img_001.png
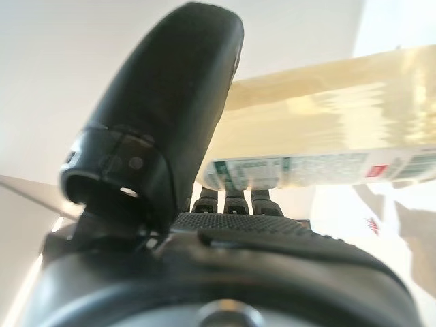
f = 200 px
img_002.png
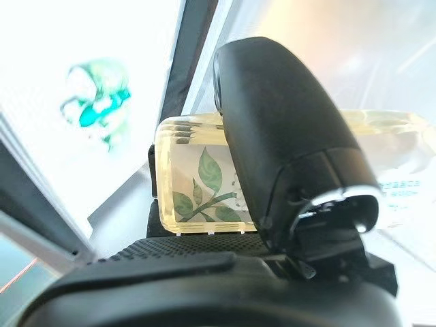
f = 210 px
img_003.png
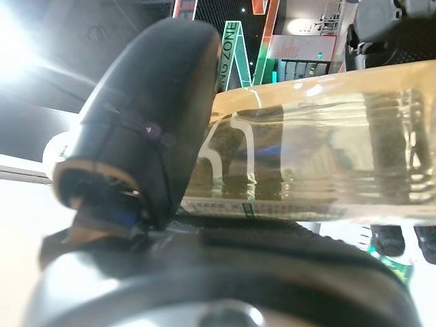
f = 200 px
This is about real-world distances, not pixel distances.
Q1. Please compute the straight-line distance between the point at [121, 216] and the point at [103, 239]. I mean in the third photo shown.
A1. 0.7 centimetres.

